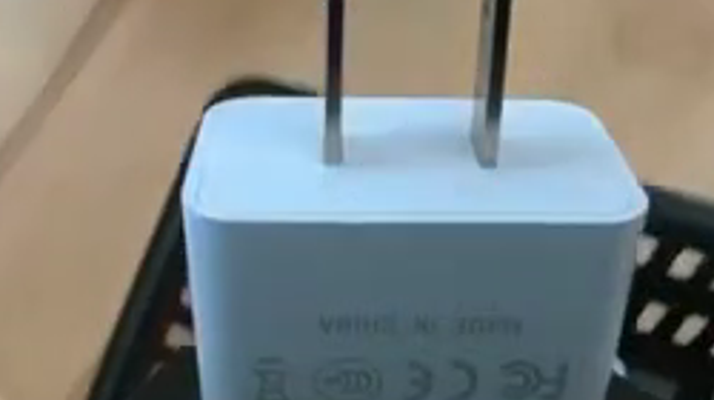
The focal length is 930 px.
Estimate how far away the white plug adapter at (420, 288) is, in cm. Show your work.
Real size: about 3.4 cm
Edges: (192, 288), (626, 288)
Apparent size = 626 - 192 = 434 px
Depth = focal length * real size / apparent size = 930 * 3.4 / 434 = 7.3 cm
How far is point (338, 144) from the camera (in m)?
0.075
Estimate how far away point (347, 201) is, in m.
0.070
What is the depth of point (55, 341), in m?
0.195
